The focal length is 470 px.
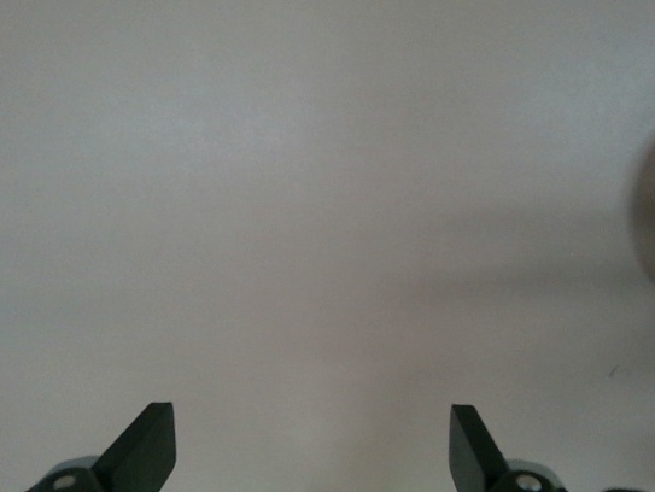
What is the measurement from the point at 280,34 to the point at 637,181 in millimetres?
482

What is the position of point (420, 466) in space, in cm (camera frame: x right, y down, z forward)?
(13.5, 32.0, 66.7)

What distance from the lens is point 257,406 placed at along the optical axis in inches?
26.32

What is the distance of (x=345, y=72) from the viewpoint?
579mm

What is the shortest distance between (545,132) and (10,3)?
2.244 ft

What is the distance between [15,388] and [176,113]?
1.551 feet

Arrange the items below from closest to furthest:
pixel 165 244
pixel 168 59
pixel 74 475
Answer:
1. pixel 74 475
2. pixel 168 59
3. pixel 165 244

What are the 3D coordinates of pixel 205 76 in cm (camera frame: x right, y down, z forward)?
(-15.2, -21.2, 59.3)

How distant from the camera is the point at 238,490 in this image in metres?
0.696

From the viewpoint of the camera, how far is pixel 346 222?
2.004 feet

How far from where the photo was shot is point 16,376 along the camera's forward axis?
2.260 feet

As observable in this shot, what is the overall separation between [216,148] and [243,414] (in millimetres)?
374

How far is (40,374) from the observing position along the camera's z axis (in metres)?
0.685

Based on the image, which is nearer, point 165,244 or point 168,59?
point 168,59

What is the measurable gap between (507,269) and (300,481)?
0.429 meters

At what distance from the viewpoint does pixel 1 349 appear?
0.682m

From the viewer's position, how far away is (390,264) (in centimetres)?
61.7

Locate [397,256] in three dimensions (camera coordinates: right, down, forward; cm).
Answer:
(9.2, 1.4, 61.4)

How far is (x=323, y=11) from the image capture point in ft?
1.865

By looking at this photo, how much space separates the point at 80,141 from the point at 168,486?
1.689 feet

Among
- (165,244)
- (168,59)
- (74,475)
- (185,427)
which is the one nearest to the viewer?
(74,475)

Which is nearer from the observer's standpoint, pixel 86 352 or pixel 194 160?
pixel 194 160
